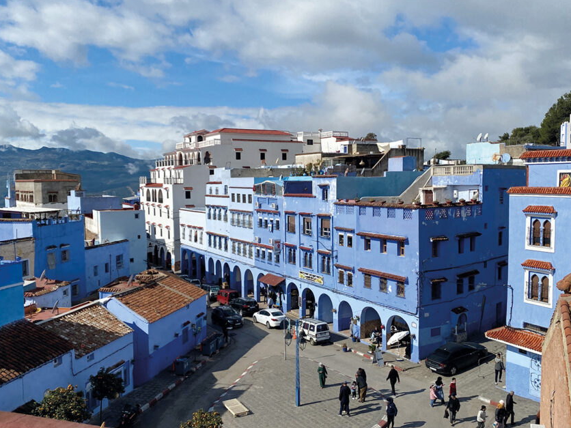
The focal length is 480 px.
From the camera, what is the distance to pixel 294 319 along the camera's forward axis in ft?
121

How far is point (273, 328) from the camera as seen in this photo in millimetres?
35170

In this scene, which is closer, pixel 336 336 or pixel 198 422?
pixel 198 422

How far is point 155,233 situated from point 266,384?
43.5 meters

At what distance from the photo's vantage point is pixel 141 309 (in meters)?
26.6

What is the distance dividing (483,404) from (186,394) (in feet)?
47.2

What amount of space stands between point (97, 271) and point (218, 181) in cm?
1573

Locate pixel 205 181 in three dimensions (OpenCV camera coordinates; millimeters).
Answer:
(-10220, -4115, 61750)

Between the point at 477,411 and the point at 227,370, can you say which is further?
the point at 227,370

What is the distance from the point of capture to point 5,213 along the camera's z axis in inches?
1602

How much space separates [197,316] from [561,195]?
22.4 m

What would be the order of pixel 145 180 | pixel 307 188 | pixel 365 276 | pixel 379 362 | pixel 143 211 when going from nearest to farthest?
pixel 379 362 < pixel 365 276 < pixel 307 188 < pixel 143 211 < pixel 145 180

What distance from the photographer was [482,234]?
103 ft

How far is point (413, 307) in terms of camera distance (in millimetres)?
27550

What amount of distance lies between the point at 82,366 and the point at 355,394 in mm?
12572

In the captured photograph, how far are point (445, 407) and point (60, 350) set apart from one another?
56.2 ft

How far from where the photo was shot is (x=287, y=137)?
230ft

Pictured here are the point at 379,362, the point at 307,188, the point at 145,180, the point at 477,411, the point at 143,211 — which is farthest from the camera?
the point at 145,180

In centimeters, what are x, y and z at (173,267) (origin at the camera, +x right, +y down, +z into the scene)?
(-1399, 678, 6003)

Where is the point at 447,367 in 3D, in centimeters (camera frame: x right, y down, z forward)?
(867, 821, 2511)

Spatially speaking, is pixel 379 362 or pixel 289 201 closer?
pixel 379 362

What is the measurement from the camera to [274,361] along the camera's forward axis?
2801cm

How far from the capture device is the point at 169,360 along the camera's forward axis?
28.1 m
